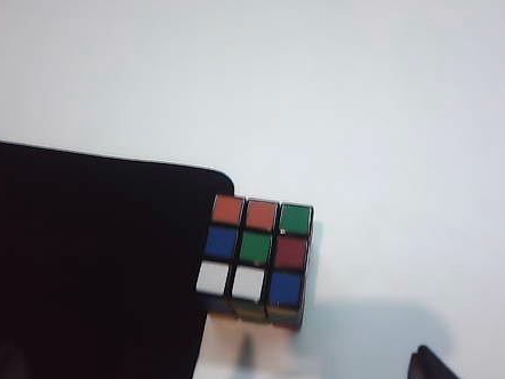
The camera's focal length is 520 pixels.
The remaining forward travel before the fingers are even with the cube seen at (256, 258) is 145 mm.
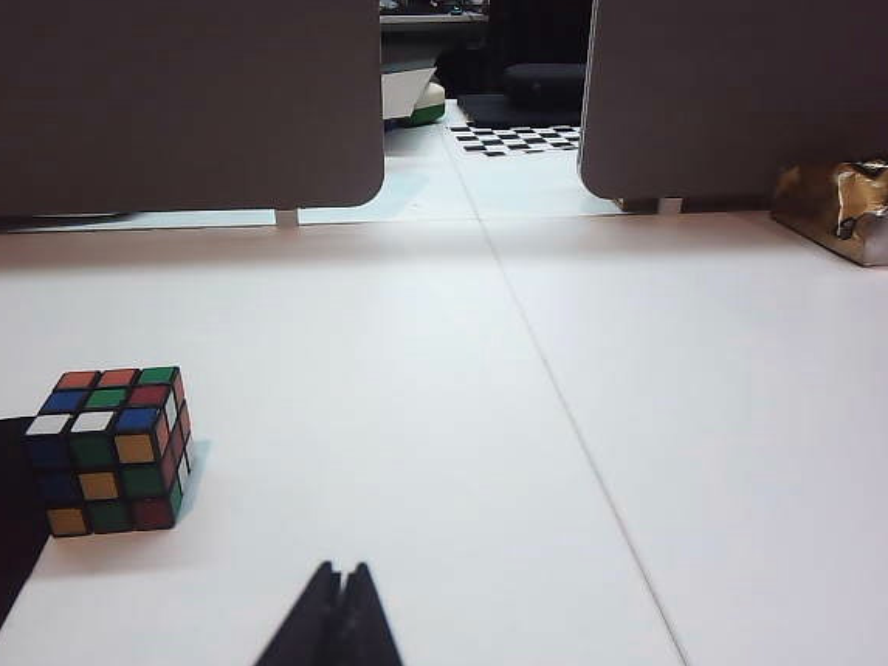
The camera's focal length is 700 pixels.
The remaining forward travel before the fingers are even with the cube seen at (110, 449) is 173 mm.
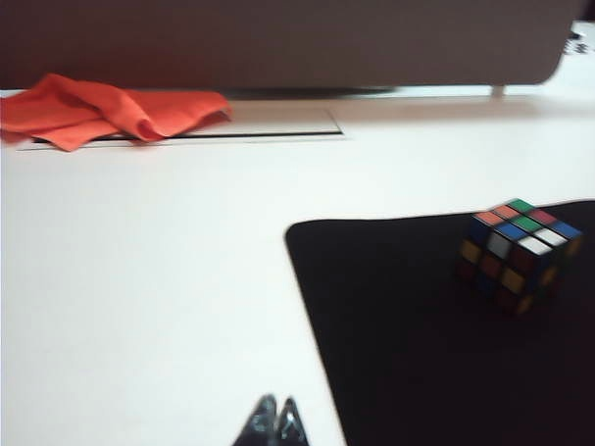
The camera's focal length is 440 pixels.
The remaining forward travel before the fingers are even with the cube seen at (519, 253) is 200 mm.
